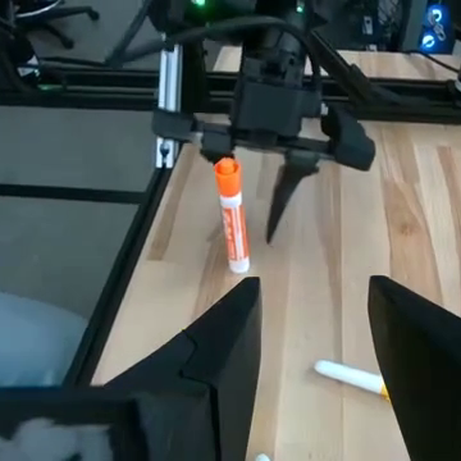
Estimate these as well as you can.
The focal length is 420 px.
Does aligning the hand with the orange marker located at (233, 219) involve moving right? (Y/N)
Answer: N
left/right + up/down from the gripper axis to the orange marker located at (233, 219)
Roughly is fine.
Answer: left by 49mm, down by 50mm
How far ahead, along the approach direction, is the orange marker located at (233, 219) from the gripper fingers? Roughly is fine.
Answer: 207mm
